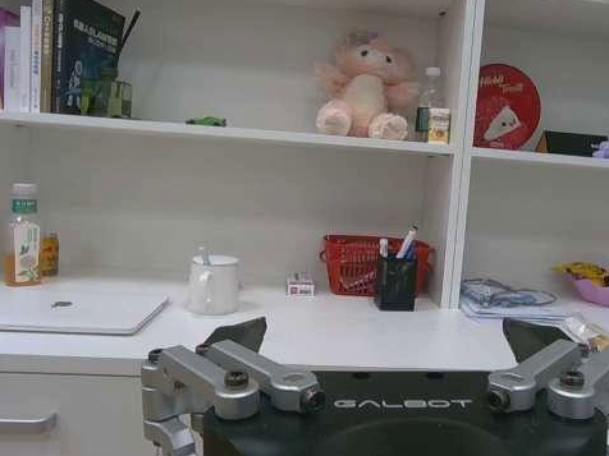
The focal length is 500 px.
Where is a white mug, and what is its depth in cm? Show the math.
Location: (211, 284)
Endpoints: (188, 281), (238, 281)
Span in the image = 238 − 188 = 50 px
Actual span ≈ 8.8 cm
Depth = focal length × actual span / span in the image = 500 × 8.8 / 50 = 88.0 cm
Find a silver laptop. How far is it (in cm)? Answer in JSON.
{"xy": [62, 309], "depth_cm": 83.0}
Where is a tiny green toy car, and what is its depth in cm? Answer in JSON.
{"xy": [207, 120], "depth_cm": 104.3}
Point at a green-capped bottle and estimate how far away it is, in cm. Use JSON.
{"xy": [22, 238], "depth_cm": 98.3}
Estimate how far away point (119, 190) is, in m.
1.213
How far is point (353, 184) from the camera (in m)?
1.267
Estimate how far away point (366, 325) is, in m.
0.914
